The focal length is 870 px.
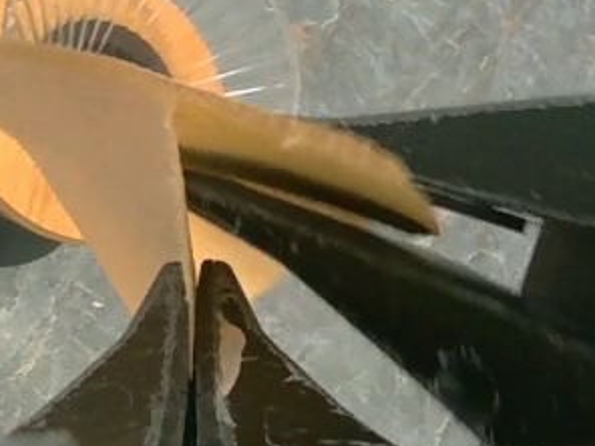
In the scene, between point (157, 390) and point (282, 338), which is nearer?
point (157, 390)

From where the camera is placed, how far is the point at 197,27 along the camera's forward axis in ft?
0.964

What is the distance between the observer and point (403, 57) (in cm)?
57.4

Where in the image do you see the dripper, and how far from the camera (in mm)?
(145, 9), 294 mm

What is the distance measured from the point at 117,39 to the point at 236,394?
23.7 cm

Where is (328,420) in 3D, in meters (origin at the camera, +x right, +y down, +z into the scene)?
(0.003, 0.019, 0.084)

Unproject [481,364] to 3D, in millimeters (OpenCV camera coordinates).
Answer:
(24, 18, 119)

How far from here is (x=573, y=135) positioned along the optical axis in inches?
4.47

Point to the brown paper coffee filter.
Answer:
[115,139]

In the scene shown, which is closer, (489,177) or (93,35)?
(489,177)

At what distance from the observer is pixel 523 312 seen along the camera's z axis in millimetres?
117

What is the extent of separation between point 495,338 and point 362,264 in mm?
24

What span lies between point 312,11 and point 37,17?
11.58 inches

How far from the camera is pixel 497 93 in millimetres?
618

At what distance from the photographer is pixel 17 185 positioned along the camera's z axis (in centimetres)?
27.7

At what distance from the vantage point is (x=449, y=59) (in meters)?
0.597

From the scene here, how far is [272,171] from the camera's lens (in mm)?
146

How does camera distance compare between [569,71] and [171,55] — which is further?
[569,71]

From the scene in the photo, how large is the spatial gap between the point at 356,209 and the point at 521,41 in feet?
1.748
